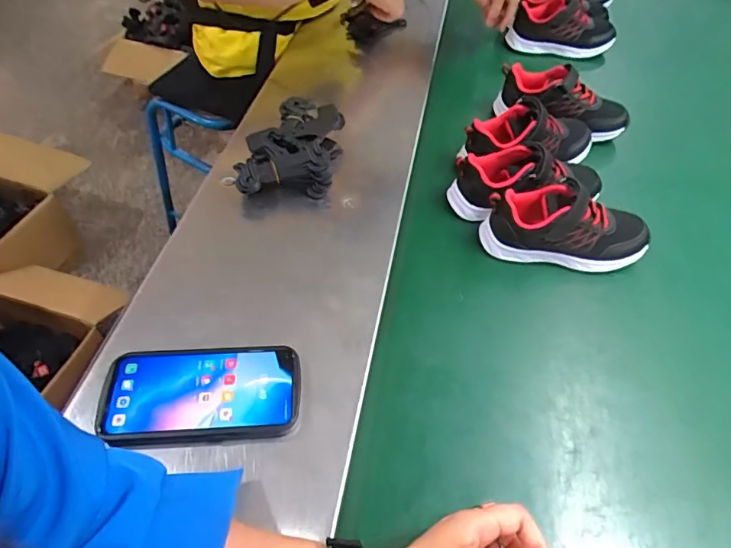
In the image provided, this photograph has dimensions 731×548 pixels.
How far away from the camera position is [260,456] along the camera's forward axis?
39.8cm

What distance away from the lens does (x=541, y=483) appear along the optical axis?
0.410 m

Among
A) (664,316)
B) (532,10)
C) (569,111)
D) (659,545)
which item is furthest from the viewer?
(532,10)

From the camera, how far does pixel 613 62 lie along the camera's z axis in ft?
2.753

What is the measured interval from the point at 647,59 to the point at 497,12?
0.292 metres

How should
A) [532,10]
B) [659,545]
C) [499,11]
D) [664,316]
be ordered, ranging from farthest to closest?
[532,10], [499,11], [664,316], [659,545]

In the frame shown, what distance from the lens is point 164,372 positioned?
1.390 feet

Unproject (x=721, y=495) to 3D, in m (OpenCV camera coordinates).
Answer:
(0.302, 0.188, 0.411)

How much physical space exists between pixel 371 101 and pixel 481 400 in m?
0.614

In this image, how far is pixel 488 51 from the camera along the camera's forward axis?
879 millimetres

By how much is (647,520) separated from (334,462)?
10.23 inches

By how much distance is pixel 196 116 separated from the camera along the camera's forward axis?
1026mm

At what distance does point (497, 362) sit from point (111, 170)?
5.179 feet

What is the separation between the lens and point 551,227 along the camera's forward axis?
1.718ft

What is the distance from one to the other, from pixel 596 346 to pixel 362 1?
634 mm

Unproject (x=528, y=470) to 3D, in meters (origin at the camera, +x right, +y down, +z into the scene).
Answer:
(0.140, 0.169, 0.416)

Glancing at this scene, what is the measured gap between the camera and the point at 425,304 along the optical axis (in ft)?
1.748

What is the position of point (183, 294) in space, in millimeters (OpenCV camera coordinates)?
(-187, 22, 499)

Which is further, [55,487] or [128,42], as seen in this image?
[128,42]

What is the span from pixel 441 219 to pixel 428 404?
0.791 ft

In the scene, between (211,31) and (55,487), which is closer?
(55,487)

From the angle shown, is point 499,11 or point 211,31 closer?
point 499,11

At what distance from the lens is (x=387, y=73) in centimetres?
87.6
